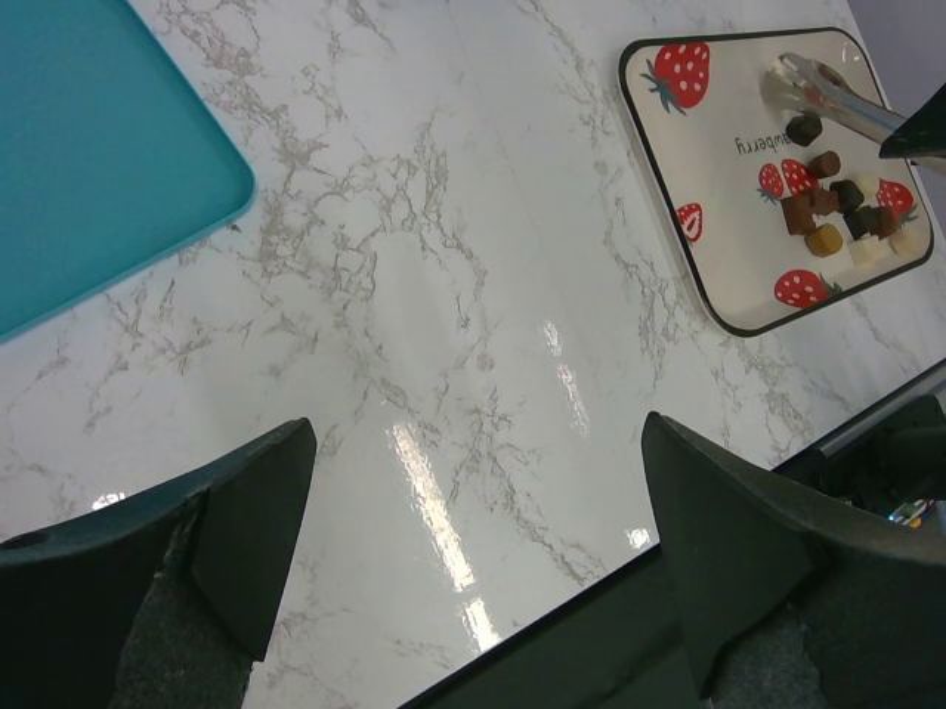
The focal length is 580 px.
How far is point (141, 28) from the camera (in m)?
0.338
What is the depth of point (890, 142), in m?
0.433
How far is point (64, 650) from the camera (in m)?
0.061
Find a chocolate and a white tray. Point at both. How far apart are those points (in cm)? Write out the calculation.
Chocolate: at (806, 126), depth ≈ 55.2 cm
White tray: at (707, 146), depth ≈ 51.1 cm
Offset across the image ≈ 11.8 cm
Depth offset = 55.2 - 51.1 = 4.1 cm
Distance = sqrt(offset across the image^2 + depth offset^2) = sqrt(11.8^2 + 4.1^2) = 12.5 cm
